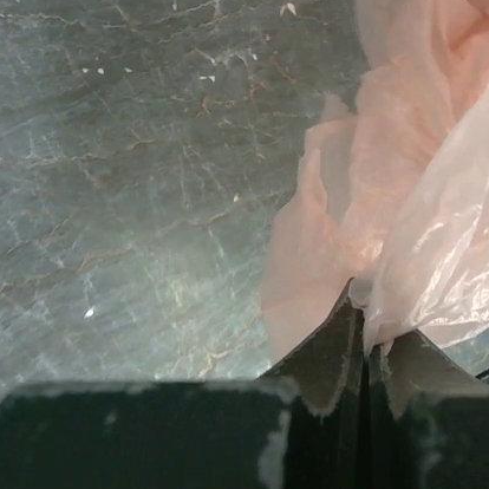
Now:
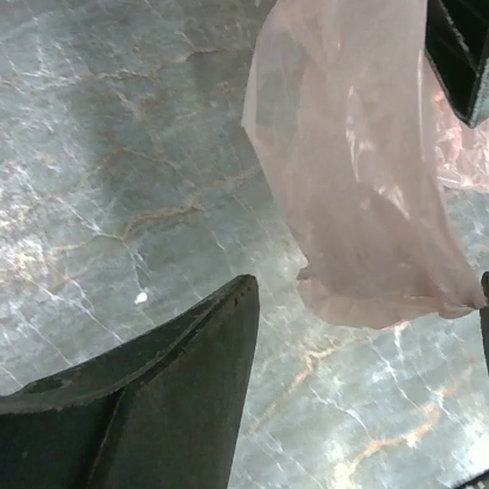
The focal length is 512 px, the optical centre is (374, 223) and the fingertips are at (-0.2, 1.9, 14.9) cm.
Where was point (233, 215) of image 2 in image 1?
[160, 255]
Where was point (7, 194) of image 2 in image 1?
out of view
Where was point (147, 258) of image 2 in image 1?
[95, 284]
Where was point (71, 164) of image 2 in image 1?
[46, 218]
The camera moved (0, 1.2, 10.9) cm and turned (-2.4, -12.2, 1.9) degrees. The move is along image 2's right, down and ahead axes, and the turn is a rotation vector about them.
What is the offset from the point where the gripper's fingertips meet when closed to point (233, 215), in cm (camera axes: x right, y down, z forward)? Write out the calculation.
In image 1: (160, 255)
Lens distortion: small
Corrected for the turn = (160, 255) rotated by (2.4, 12.2, -1.9) degrees = (280, 237)
Disparity in x = 280 - 233 = 47 px
Pixels from centre = 280 - 374 = -94 px
Depth = (focal length * move right - pixels from centre * move ahead) / disparity = (512 * 0 - (-94) * 10.9) / 47 = (0 - (-1024.6)) / 47 = 1024.6 / 47 = 21.8 cm
Right of the camera = (x - centre x) * depth / focal length = (233 - 374) * 21.8 / 512 = -6.0 cm
Down from the camera = (y - centre y) * depth / focal length = (215 - 223) * 21.8 / 512 = -0.3 cm
Offset = (right, down, depth) - fingertips = (-6.0, -0.3, 21.8) - (-0.2, 1.9, 14.9) = (-5.8, -2.2, 6.9) cm
If I closed now, would that point be between the fingertips? no
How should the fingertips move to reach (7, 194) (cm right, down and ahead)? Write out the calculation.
In image 1: out of view, so can't triangulate
Depth ~ 17.9 cm
Right of the camera ~ -13.0 cm
Down from the camera ~ -1.0 cm
Offset = (right, down, depth) - fingertips = (-13.0, -1.0, 17.9) - (-0.2, 1.9, 14.9) = (-12.8, -2.9, 3.0) cm
If I closed now, would that point be between the fingertips? no
